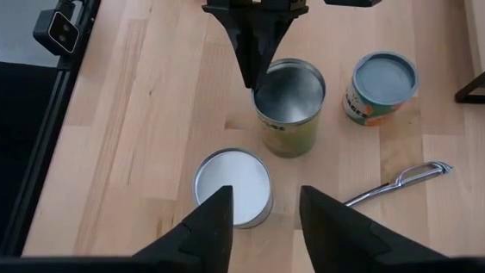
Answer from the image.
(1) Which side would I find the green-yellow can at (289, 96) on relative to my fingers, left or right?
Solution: Measured against the claw, the green-yellow can at (289, 96) lies right.
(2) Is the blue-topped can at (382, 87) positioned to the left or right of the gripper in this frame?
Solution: To center on the blue-topped can at (382, 87), the arm must translate right.
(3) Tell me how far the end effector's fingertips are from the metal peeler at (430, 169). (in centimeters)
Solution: The Euclidean distance from the gripper fingertips to the metal peeler at (430, 169) is 28.7 cm.
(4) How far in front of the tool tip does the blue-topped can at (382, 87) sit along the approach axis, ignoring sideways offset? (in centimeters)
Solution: The approach-axis offset between the TCP and the blue-topped can at (382, 87) is 20.8 cm.
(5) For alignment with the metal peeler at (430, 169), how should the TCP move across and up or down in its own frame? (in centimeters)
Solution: In the gripper frame, pointing the fingers straight at the metal peeler at (430, 169) calls for a shift of 20.4 cm right and 6.7 cm down.
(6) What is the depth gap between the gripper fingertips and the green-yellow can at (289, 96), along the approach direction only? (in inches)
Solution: The approach depth from the fingertips to the green-yellow can at (289, 96) is about 6.5 in.
